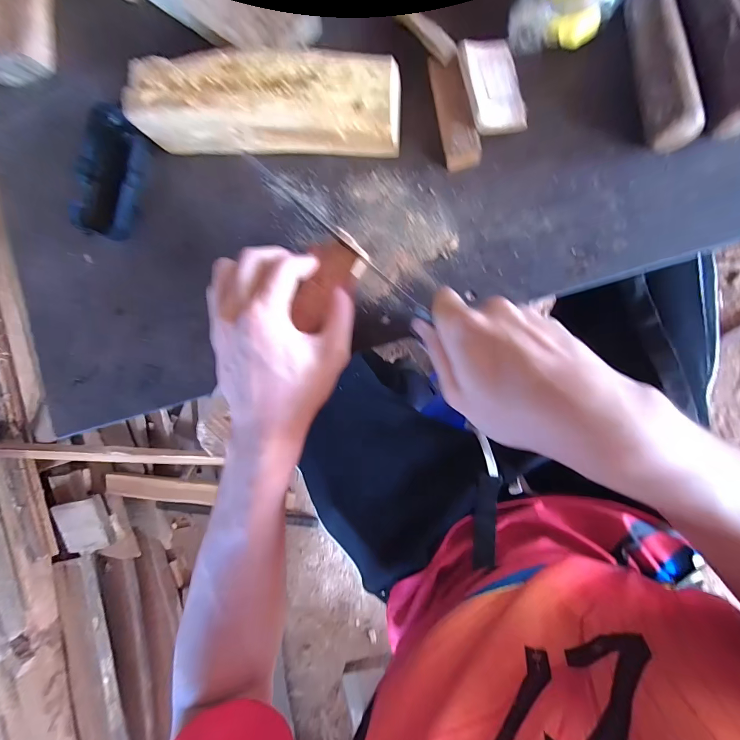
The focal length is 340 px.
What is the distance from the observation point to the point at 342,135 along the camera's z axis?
25.5 centimetres

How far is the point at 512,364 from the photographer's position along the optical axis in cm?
18.3

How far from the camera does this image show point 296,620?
105.6 centimetres

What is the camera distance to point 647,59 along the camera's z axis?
0.732 feet

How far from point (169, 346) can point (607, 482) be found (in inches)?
13.59

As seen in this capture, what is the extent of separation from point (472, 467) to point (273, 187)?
354mm

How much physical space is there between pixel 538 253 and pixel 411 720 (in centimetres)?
32.9

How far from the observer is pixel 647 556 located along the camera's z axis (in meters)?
0.34

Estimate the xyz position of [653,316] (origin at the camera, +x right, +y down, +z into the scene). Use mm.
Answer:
(316, -60, 377)

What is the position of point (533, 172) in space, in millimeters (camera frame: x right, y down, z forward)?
(122, -148, 252)

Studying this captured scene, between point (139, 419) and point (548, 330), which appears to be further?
point (139, 419)

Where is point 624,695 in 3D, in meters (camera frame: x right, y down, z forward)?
(0.137, 0.176, 0.183)

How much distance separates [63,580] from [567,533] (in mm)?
1449

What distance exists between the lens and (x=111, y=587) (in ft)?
3.47

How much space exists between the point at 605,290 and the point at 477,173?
0.864 feet

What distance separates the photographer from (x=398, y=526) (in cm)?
39.7

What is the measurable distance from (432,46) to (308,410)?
27.9cm

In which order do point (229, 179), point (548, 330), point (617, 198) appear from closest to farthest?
point (548, 330), point (617, 198), point (229, 179)

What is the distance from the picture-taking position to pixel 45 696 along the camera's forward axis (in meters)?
1.02

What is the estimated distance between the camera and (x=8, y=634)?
81.7 centimetres

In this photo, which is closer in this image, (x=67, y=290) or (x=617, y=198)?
(x=617, y=198)

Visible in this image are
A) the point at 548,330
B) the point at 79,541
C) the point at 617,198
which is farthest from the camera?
the point at 79,541

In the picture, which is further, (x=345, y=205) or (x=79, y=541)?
(x=79, y=541)
